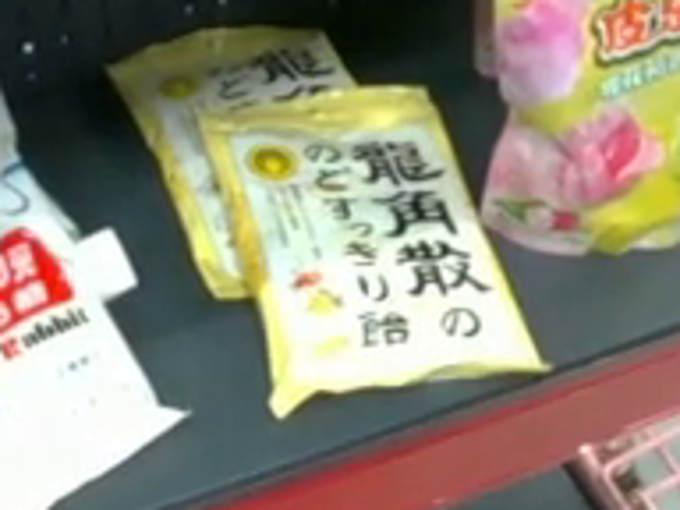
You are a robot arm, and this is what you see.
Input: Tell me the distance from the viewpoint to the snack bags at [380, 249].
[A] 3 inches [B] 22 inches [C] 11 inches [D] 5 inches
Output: [B]
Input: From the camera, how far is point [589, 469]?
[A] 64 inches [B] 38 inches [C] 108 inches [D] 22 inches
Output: [B]
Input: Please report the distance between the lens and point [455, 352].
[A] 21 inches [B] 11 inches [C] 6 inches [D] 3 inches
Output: [A]
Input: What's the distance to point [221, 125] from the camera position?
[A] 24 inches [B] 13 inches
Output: [A]
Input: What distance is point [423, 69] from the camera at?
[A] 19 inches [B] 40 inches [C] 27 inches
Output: [C]
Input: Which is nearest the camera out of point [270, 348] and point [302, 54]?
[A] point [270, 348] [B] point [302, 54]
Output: [A]
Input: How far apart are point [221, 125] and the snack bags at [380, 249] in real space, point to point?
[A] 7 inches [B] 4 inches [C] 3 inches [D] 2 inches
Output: [B]
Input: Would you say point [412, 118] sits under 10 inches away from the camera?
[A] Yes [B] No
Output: [B]
